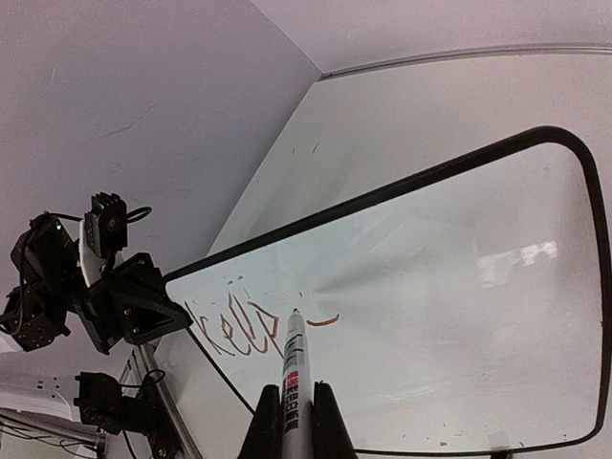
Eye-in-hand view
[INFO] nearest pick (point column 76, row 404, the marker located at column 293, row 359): The marker located at column 293, row 359.
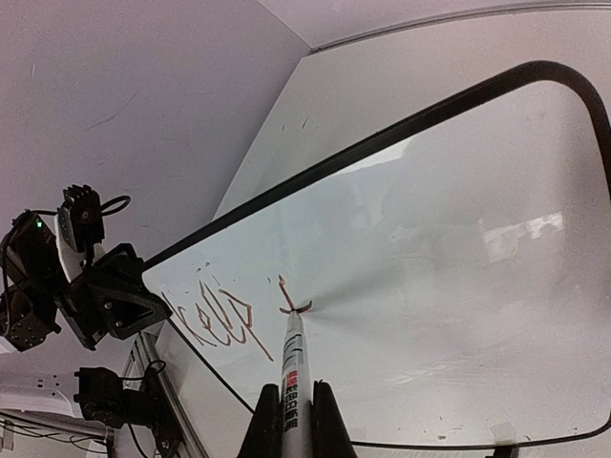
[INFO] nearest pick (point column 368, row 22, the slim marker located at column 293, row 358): The slim marker located at column 293, row 358.
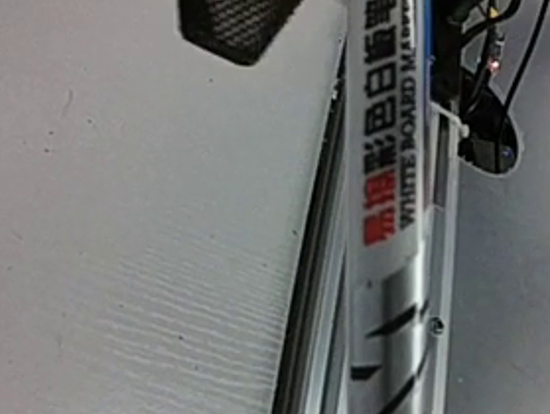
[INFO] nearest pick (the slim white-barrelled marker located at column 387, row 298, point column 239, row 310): The slim white-barrelled marker located at column 387, row 298.
